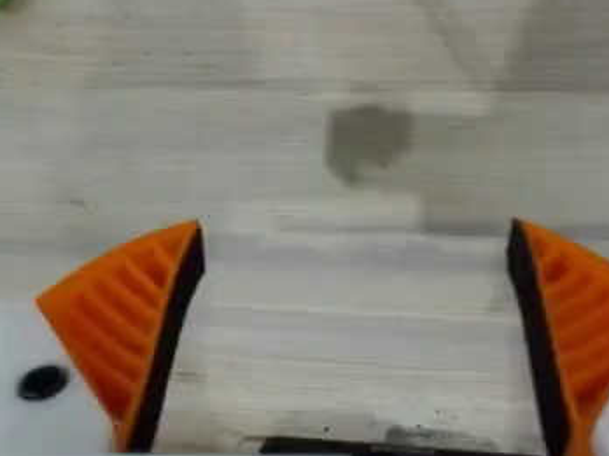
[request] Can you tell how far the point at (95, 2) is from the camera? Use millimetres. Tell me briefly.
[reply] That's 395 mm.
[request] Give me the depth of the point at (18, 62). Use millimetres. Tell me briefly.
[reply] The depth is 416 mm.
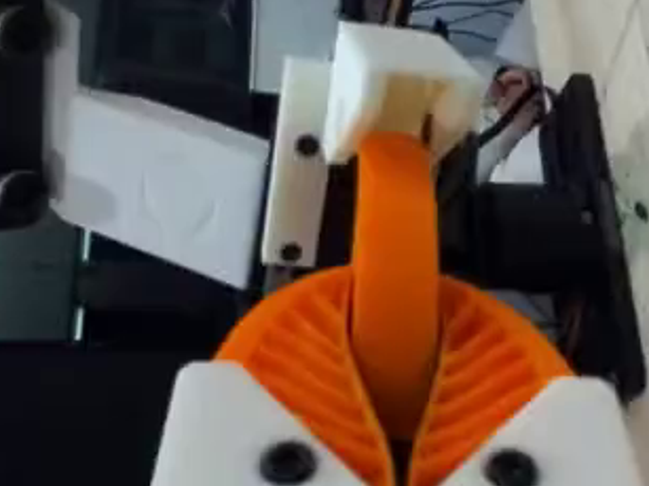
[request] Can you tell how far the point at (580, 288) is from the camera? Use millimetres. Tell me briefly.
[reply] That's 420 mm.
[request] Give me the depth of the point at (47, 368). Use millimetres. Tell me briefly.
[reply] The depth is 1331 mm.
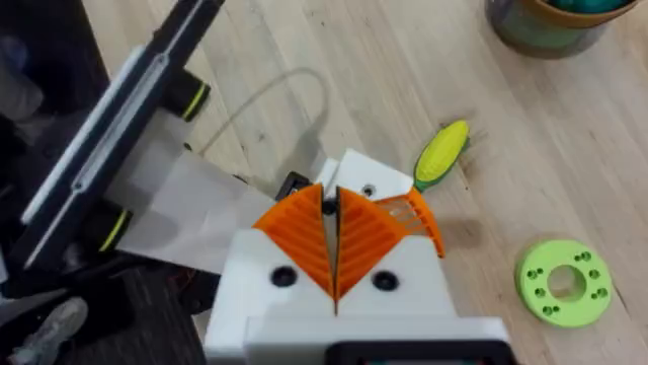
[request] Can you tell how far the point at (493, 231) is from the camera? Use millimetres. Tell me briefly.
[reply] That's 416 mm.
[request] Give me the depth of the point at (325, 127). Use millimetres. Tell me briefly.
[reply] The depth is 451 mm.
